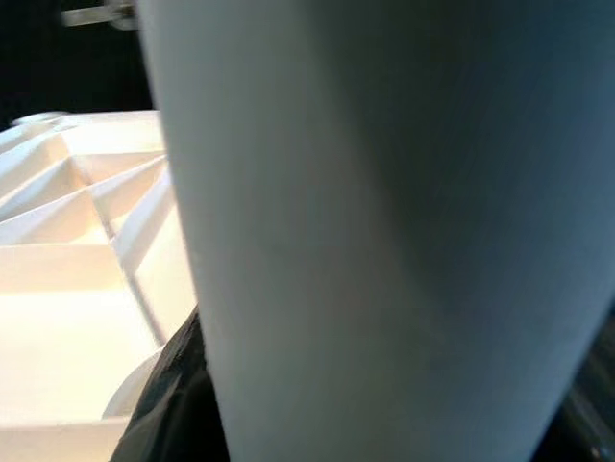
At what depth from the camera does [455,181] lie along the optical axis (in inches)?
1.85

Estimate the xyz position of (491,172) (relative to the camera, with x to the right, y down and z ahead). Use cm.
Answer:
(2.2, -0.6, 4.6)

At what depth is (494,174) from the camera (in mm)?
46

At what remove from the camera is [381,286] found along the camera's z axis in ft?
0.17

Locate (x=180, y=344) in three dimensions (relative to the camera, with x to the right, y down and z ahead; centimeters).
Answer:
(-2.1, 2.0, 6.5)

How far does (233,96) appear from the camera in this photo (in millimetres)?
55

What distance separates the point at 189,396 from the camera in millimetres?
59

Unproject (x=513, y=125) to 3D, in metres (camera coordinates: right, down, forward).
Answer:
(0.024, -0.011, 0.045)

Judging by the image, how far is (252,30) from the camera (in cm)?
5.0

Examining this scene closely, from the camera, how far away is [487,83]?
0.143 ft

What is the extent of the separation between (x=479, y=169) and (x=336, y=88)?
20mm

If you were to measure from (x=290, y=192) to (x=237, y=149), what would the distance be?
0.43 inches

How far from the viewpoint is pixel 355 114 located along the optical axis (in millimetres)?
47

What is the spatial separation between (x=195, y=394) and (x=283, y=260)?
25mm

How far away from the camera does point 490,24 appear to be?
42 mm

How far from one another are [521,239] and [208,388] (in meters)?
0.05

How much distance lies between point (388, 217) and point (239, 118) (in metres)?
0.03

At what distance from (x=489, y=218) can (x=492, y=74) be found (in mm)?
17
